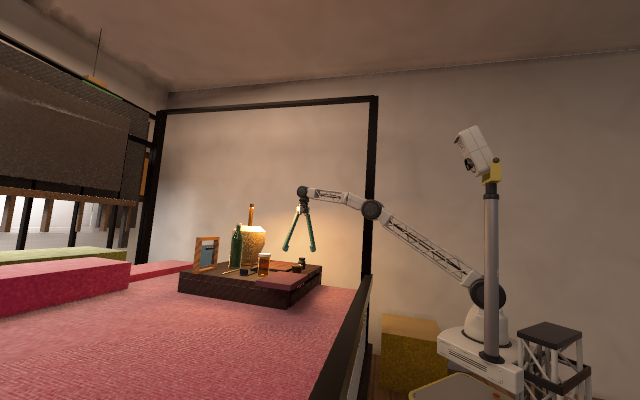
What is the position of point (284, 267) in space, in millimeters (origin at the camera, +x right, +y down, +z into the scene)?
(-259, 493, 1803)

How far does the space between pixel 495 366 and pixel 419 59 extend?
2357 mm

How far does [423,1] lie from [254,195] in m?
2.19

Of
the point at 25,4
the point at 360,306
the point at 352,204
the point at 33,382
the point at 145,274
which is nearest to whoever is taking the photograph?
the point at 33,382

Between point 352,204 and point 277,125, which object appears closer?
point 352,204

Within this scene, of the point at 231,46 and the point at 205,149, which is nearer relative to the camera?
the point at 231,46

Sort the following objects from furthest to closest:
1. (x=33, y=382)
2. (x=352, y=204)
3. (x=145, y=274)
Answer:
(x=145, y=274) → (x=352, y=204) → (x=33, y=382)

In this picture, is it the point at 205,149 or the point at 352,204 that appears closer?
the point at 352,204

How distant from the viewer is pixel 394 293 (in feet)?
7.35

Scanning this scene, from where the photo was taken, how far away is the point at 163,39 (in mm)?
2241

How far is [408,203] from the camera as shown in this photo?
229.6cm

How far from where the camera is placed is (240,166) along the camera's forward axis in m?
2.80

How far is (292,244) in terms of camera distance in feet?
8.33

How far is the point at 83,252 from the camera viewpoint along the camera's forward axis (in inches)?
64.51

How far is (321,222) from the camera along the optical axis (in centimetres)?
248.7

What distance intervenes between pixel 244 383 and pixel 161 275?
1555mm

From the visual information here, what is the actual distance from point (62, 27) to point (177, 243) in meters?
2.22

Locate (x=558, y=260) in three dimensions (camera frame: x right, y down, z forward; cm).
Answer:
(189.3, 48.0, 196.1)

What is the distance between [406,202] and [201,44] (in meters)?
2.39

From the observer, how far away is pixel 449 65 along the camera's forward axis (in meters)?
2.33

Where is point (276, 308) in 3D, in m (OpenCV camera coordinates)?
(-0.240, 0.600, 1.366)

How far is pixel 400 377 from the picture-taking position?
1733 millimetres

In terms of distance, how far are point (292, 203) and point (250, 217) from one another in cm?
66.5
